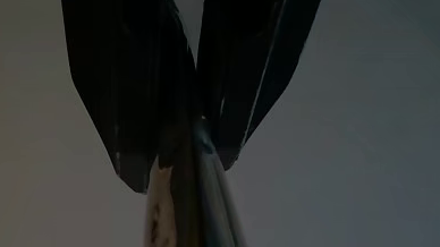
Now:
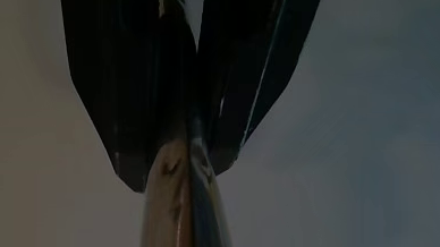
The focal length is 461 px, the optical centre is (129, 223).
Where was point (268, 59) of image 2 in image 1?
on the gripper
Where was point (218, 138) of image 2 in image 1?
on the gripper
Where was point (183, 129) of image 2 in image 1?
on the gripper
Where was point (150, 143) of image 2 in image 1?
on the gripper
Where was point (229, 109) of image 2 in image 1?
on the gripper
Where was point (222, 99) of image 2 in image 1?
on the gripper
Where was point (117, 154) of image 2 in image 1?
on the gripper
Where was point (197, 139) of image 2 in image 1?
on the gripper
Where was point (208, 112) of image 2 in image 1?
on the gripper
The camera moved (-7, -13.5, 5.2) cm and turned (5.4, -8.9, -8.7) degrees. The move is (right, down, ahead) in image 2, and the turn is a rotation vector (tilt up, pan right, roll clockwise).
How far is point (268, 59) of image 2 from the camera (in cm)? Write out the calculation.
In image 1: it moves with the camera, so can't triangulate
Depth ≈ 6.9 cm
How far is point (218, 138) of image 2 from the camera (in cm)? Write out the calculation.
In image 1: it moves with the camera, so can't triangulate
Depth ≈ 8.2 cm
